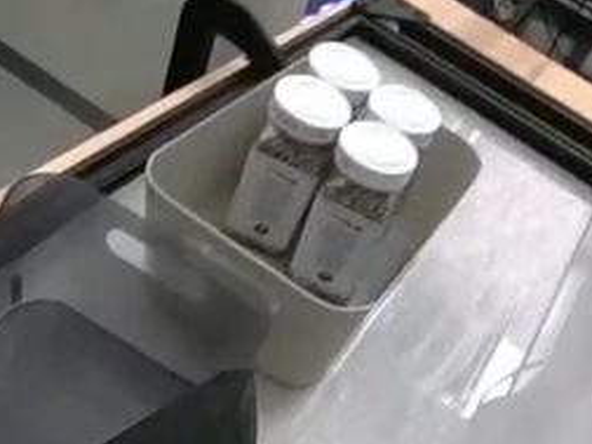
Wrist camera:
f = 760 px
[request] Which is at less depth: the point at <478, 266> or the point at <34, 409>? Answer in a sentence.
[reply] Between the point at <478, 266> and the point at <34, 409>, the one closer to the camera is the point at <34, 409>.
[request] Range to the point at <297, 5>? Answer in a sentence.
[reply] Relative to the camera, the point at <297, 5> sits at a depth of 248.9 centimeters.
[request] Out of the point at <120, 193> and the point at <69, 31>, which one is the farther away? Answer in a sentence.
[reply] Comparing how far the point at <120, 193> and the point at <69, 31> are from the camera, the farther is the point at <69, 31>.
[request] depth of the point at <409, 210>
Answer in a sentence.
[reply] Looking through the camera, the point at <409, 210> is about 48.6 centimeters away.
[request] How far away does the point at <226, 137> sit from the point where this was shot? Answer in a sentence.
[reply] The estimated depth of the point at <226, 137> from the camera is 46.7 centimeters.
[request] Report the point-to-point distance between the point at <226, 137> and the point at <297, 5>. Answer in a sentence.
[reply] A straight line from the point at <226, 137> to the point at <297, 5> would be 212.0 centimeters long.
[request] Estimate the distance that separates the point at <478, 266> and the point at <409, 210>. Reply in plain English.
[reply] Straight-line distance, the point at <478, 266> to the point at <409, 210>: 8.5 centimeters.
